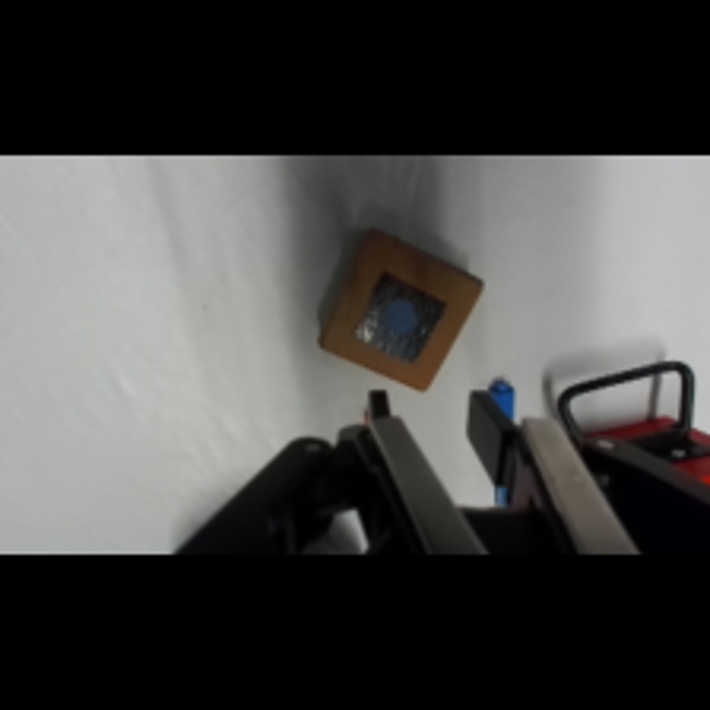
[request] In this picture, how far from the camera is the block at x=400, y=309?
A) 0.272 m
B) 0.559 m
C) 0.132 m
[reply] A
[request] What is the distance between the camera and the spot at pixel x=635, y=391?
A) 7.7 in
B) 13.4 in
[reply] B
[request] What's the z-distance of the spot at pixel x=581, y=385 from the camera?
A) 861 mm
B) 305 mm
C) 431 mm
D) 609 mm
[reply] B
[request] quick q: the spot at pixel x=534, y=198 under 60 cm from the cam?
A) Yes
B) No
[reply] A
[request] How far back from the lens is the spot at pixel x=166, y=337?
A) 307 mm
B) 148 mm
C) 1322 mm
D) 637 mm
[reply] A
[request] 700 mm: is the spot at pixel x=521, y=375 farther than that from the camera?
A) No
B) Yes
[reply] A
